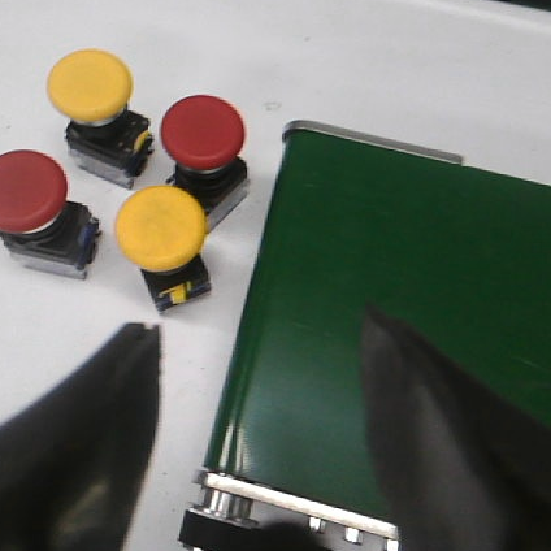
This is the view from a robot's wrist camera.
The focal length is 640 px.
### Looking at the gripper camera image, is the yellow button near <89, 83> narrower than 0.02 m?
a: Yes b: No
b

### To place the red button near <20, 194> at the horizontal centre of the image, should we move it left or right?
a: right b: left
a

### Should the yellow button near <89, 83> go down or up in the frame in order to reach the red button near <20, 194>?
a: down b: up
a

